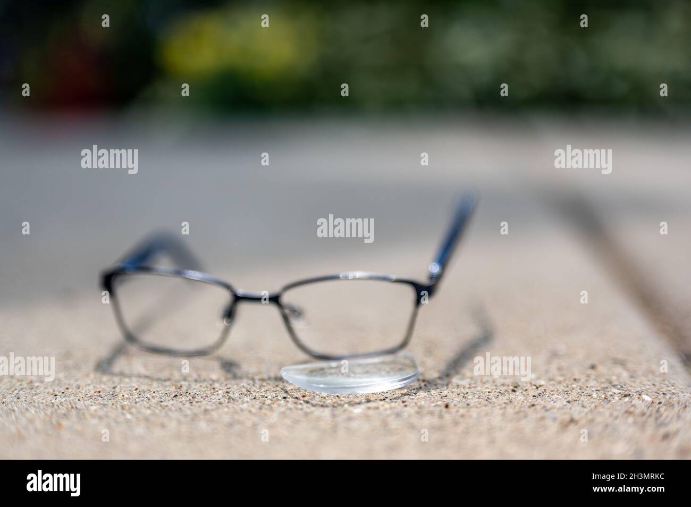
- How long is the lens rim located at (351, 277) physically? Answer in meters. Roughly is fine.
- 0.05 m, roughly.
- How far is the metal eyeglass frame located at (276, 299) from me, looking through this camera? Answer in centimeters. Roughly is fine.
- Looks like 38 cm.
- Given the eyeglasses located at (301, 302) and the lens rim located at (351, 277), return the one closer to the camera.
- The lens rim is closer.
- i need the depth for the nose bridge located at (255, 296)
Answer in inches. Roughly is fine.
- Somewhere near 15 in.
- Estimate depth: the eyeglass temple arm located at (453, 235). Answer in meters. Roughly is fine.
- It's roughly 0.41 m from the lens.
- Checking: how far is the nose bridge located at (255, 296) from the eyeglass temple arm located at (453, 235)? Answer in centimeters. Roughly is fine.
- approx 9 cm
